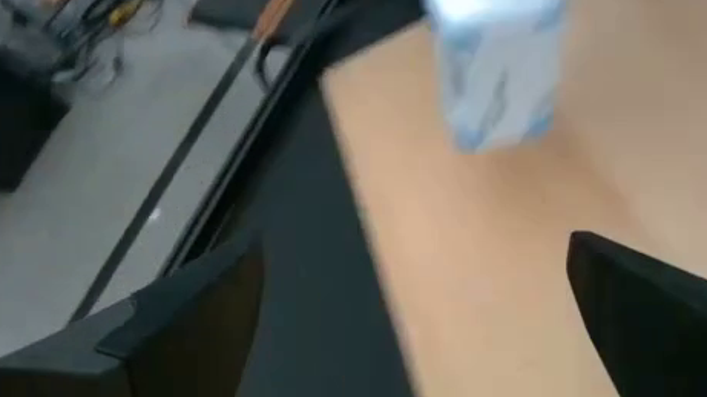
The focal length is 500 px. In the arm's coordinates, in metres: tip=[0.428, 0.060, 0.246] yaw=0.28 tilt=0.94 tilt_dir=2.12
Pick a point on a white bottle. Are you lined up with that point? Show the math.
White bottle: pixel (494, 31)
Where the gripper would land, going straight down: (491, 344)
Error right in the image ≈ 0.024 m
Error up in the image ≈ 0.069 m
Image right, in the arm's axes = (cos(yaw), sin(yaw)) = (cos(0.28), sin(0.28)) = (0.961, 0.276)
Image up, in the arm's axes = (-sin(yaw), cos(yaw)) = (-0.276, 0.961)
Move = error right × image right + error up × image up = 0.024 × (0.961, 0.276) + 0.069 × (-0.276, 0.961) = (0.004, 0.073) m
Target = tip + move = (0.428, 0.060) + (0.004, 0.073) = (0.432, 0.133) m
Length of the move = √(0.004² + 0.073²) = 0.073 m
Lined up (within 0.02 m)? 0.073 ≥ 0.02, so no
